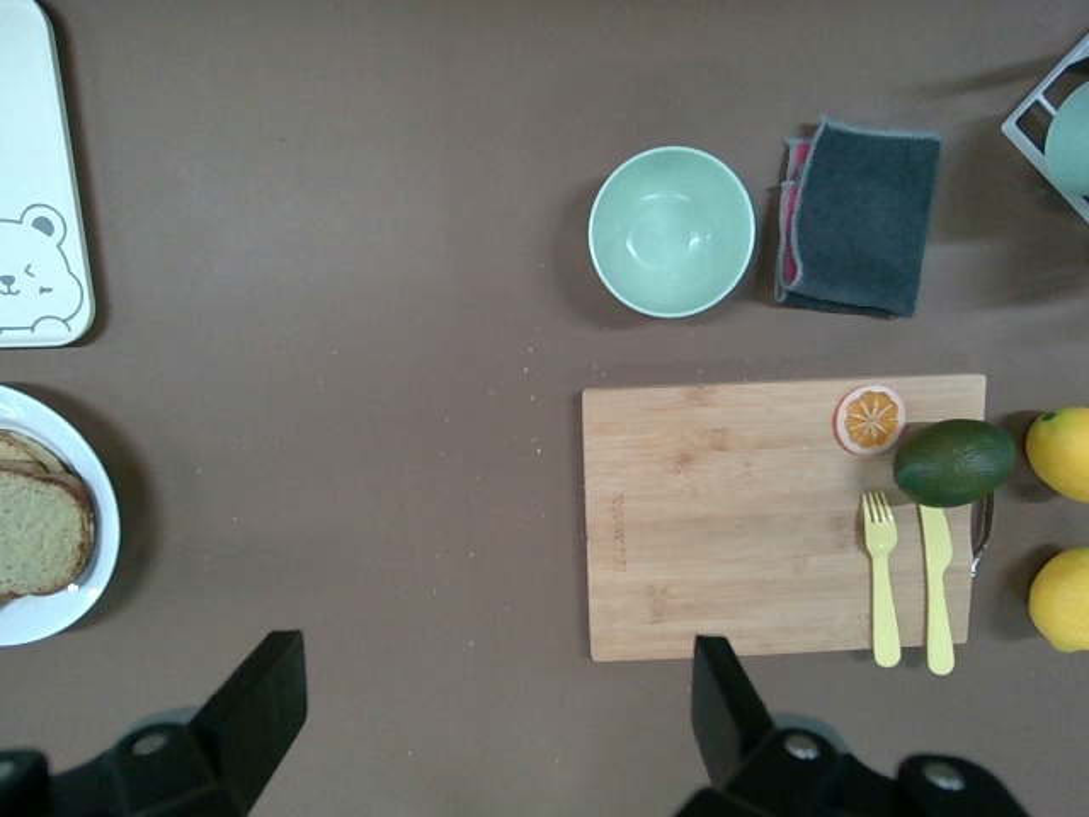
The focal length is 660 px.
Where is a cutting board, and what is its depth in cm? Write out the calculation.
Position in the image: (724, 489)
Opposite edges: (782, 382), (792, 653)
Size in the image = √((792 − 782)² + (653 − 382)²) = 271 px
Actual size ≈ 23.7 cm
Depth = focal length × actual size / size in the image = 660 × 23.7 / 271 = 57.7 cm
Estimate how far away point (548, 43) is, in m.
0.497
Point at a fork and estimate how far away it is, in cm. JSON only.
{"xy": [878, 519], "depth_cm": 53.7}
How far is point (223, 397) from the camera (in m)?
0.541
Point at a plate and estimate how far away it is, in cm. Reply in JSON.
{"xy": [36, 617], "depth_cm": 54.6}
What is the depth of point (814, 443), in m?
0.535
